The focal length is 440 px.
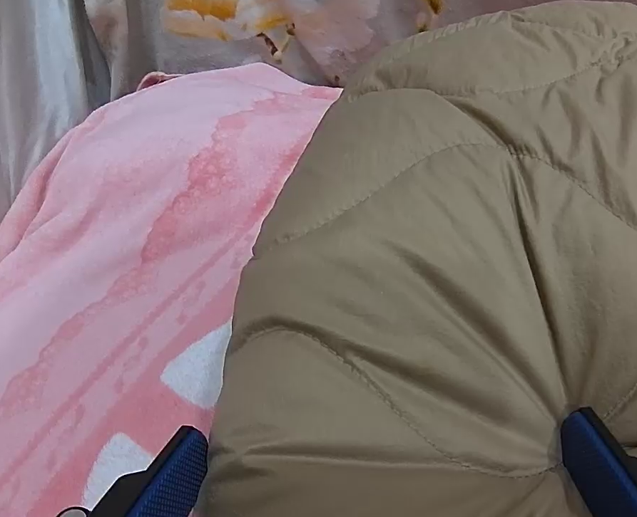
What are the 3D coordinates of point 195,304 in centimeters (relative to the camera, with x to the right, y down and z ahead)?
(-7.9, 2.8, 27.1)

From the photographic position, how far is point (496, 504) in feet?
0.277

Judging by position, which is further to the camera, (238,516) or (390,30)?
(390,30)

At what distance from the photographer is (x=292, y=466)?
9.1cm

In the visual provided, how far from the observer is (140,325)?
26.8 cm

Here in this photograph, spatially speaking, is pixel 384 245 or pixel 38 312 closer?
pixel 384 245

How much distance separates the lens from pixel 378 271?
0.109 metres

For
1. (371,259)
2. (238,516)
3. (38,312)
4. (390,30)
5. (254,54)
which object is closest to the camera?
(238,516)

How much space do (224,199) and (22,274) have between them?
0.719 feet

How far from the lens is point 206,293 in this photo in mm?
281

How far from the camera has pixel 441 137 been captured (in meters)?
0.130

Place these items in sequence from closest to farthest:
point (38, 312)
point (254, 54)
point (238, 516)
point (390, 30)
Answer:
1. point (238, 516)
2. point (38, 312)
3. point (390, 30)
4. point (254, 54)

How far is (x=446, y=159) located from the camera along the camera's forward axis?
124 millimetres

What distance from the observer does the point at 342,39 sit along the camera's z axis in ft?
1.589

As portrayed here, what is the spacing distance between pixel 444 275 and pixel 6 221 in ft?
1.679

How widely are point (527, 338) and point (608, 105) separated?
0.088m

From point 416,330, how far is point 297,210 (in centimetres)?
5.5

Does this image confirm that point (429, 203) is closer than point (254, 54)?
Yes

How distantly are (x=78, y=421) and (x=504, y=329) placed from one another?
0.216 metres

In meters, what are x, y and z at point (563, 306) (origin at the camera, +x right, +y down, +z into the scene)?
(0.063, 0.012, 0.100)

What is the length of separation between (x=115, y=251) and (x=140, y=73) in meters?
0.327

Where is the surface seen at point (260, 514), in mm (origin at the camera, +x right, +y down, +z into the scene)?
(-15, 58, 87)

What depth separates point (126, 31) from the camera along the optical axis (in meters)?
0.481
